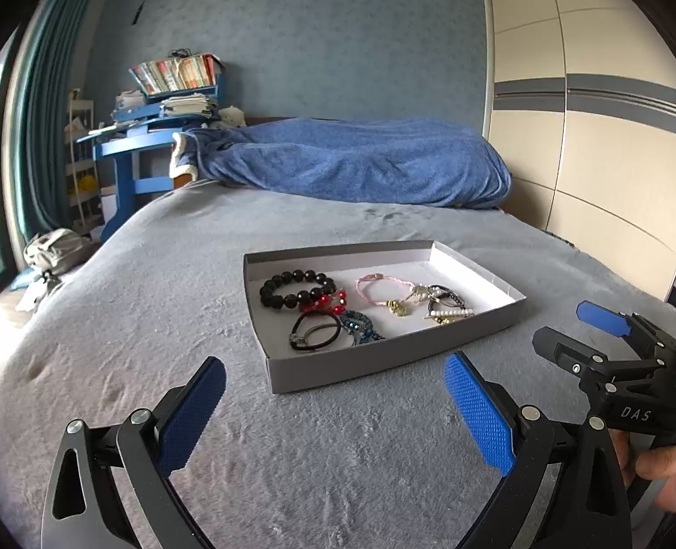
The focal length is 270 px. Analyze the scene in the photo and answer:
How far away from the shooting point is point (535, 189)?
1.340 m

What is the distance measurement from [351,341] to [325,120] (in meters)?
1.207

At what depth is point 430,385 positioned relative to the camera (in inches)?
7.79

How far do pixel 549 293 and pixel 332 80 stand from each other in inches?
68.80

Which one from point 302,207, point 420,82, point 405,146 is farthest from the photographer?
point 420,82

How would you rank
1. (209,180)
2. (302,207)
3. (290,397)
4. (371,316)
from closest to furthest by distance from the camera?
(290,397), (371,316), (302,207), (209,180)

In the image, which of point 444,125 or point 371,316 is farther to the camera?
point 444,125

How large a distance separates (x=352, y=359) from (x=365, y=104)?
183.6 centimetres

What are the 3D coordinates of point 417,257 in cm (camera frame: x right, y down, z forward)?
(12.4, -2.7, 41.8)

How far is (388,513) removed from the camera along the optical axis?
0.342 feet

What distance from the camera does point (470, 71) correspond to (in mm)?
1501

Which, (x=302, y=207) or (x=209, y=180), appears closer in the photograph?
(x=302, y=207)

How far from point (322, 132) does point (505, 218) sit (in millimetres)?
859

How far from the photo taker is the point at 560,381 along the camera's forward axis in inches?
7.49

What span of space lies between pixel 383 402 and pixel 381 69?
1.981m

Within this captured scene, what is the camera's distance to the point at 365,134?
111.0cm

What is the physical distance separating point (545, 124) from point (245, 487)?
1991mm

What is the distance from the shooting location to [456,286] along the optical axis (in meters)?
0.358

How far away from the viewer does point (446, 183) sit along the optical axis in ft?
3.124

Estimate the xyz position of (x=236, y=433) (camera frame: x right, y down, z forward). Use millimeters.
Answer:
(-65, 102, 146)

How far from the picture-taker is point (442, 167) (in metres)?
0.969

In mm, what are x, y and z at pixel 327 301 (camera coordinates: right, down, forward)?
(-11, 27, 278)

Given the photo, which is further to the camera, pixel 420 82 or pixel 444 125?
pixel 420 82
